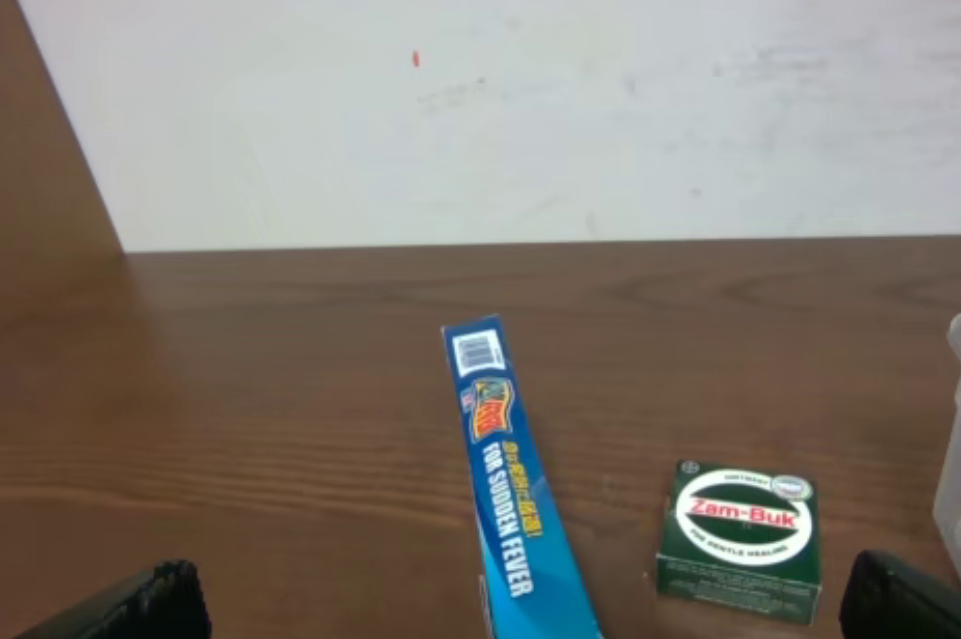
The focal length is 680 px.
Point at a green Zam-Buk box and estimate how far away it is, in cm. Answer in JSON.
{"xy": [737, 538], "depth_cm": 27.5}
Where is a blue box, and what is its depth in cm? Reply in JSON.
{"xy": [524, 528], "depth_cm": 18.6}
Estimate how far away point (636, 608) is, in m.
0.28
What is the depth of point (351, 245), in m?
0.65
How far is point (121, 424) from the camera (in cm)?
43.2
